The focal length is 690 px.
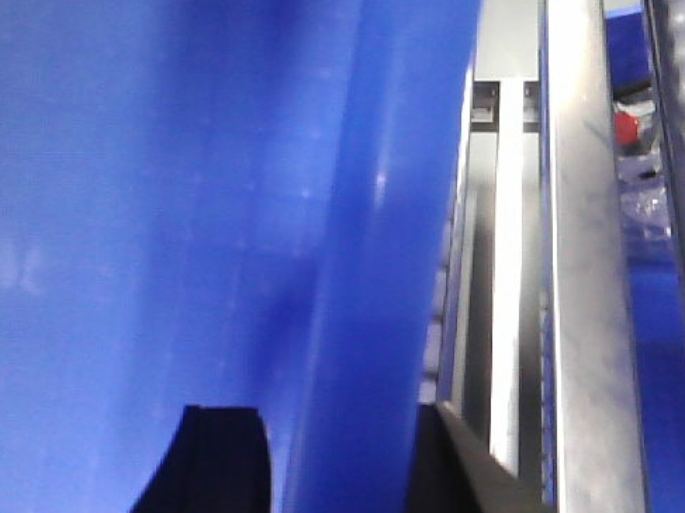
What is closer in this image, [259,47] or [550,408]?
[259,47]

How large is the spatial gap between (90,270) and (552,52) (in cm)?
32.3

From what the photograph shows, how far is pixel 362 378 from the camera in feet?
0.25

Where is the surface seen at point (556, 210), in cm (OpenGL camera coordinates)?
(11.4, 2.5, -38.1)

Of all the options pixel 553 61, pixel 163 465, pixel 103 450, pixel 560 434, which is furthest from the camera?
pixel 553 61

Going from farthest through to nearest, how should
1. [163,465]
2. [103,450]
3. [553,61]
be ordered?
[553,61]
[103,450]
[163,465]

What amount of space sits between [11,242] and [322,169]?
121 mm

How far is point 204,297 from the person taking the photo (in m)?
0.25

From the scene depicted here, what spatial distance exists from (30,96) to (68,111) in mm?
16

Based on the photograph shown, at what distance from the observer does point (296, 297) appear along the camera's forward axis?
25.4 cm

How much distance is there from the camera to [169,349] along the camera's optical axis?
25.1 centimetres

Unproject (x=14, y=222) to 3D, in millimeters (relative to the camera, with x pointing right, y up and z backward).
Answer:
(-124, 13, -260)

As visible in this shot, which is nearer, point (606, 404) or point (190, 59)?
point (190, 59)

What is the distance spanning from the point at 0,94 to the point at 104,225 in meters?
0.07

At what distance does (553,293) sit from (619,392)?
0.06 metres

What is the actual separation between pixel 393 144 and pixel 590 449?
26.9 centimetres

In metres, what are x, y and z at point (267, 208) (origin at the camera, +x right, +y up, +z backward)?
(-0.028, 0.018, -0.260)

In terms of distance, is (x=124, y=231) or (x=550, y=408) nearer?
(x=124, y=231)

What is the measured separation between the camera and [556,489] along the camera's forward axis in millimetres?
299

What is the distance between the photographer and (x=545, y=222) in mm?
381

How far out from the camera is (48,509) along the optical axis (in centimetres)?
24.4

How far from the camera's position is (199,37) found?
10.51 inches

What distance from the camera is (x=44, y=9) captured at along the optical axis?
0.884 feet
